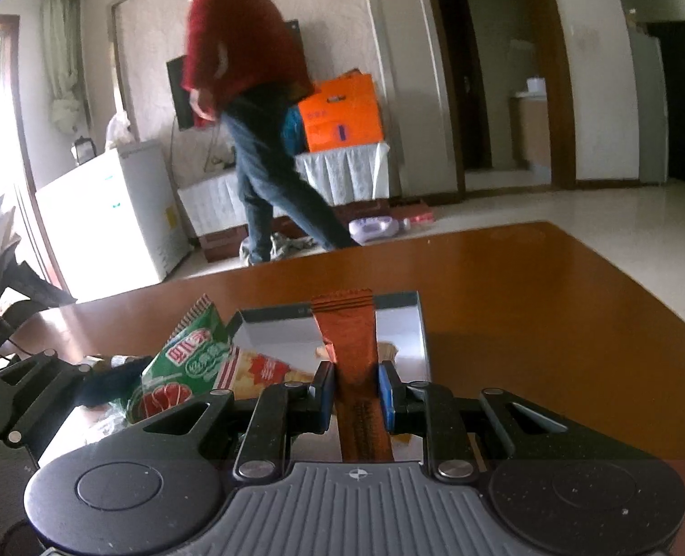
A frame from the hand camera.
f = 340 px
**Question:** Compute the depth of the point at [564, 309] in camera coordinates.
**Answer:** I'd say 0.28 m.

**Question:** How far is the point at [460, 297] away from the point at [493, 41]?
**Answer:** Somewhere around 3.53 m.

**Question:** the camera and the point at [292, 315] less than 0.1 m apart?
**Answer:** No.

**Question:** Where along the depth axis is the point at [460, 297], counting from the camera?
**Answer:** It's 0.34 m away.

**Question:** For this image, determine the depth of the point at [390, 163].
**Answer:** It's 2.06 m away.

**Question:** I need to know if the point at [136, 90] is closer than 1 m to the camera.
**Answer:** No.

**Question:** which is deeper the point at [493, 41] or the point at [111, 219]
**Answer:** The point at [493, 41] is further.

